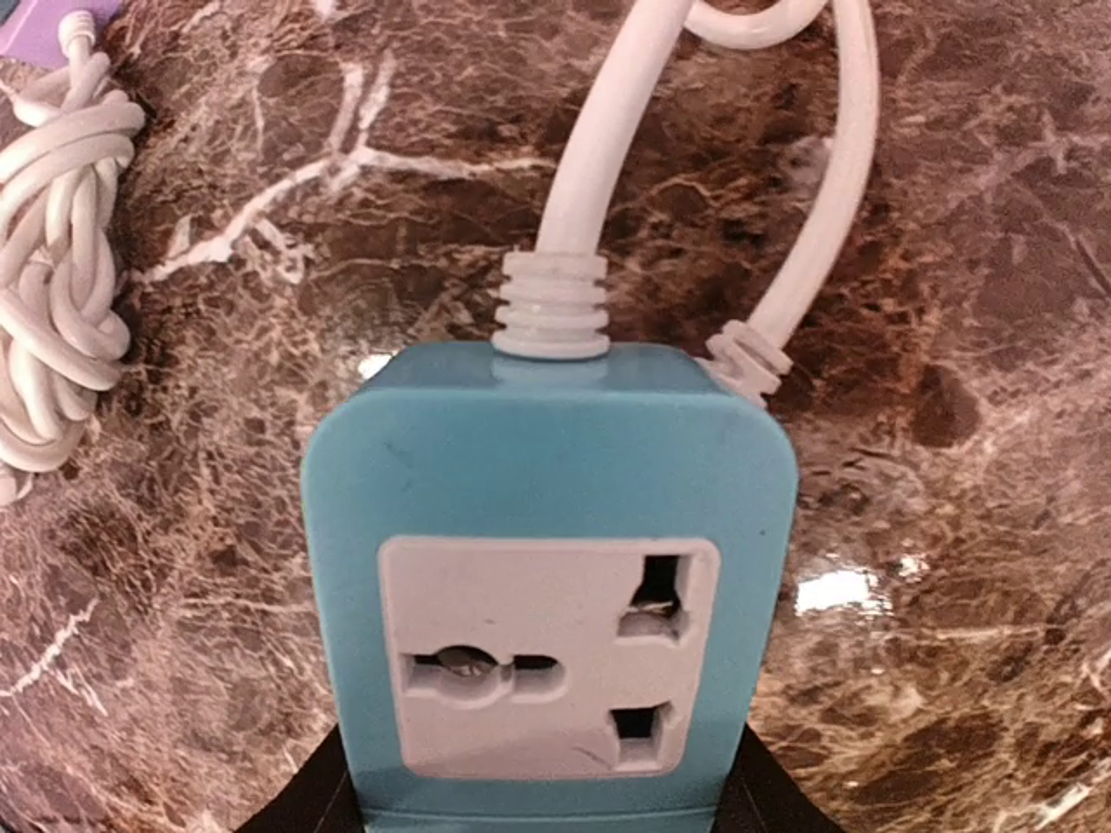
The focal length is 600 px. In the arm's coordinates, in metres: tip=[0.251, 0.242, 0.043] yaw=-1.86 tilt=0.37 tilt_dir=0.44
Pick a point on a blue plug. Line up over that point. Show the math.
Blue plug: at (549, 542)
Going straight down, the gripper lands at: (541, 719)
Error right in the picture ≈ 0.008 m
Error up in the picture ≈ 0.045 m
Picture right, in the arm's axes = (cos(yaw), sin(yaw)) = (cos(-1.86), sin(-1.86)) = (-0.285, -0.958)
Picture up, in the arm's axes = (-sin(yaw), cos(yaw)) = (0.958, -0.285)
Move = error right * picture right + error up * picture up = 0.008 * (-0.285, -0.958) + 0.045 * (0.958, -0.285) = (0.041, -0.020) m
Target = tip + move = (0.251, 0.242) + (0.041, -0.020) = (0.292, 0.222) m
Distance to move = sqrt(0.041^2 + (-0.020)^2) = 0.046 m
Lined up before the move (within 0.02 m)? 0.046 >= 0.02, so no
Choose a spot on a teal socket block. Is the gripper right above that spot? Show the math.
Teal socket block: at (469, 441)
Going straight down, the gripper lands at: (541, 719)
Error right in the picture ≈ 0.001 m
Error up in the picture ≈ 0.056 m
Picture right, in the arm's axes = (cos(yaw), sin(yaw)) = (cos(-1.86), sin(-1.86)) = (-0.285, -0.958)
Picture up, in the arm's axes = (-sin(yaw), cos(yaw)) = (0.958, -0.285)
Move = error right * picture right + error up * picture up = 0.001 * (-0.285, -0.958) + 0.056 * (0.958, -0.285) = (0.053, -0.017) m
Target = tip + move = (0.251, 0.242) + (0.053, -0.017) = (0.304, 0.225) m
Distance to move = sqrt(0.053^2 + (-0.017)^2) = 0.056 m
Lined up (within 0.02 m)? 0.056 >= 0.02, so no
